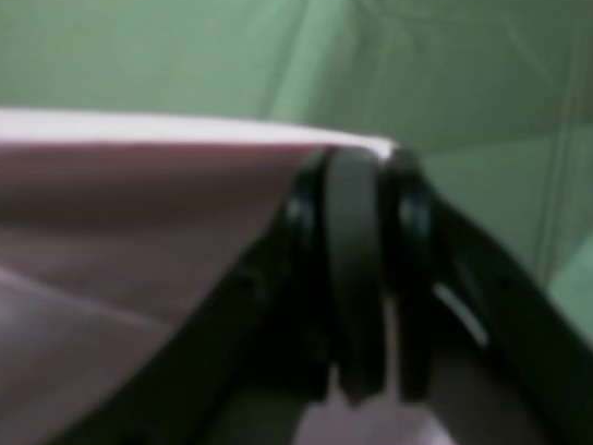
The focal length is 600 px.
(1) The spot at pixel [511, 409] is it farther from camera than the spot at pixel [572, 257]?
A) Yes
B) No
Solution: B)
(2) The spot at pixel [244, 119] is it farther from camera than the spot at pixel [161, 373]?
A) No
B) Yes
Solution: B)
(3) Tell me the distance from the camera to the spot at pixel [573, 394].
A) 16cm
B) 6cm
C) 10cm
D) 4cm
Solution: B)
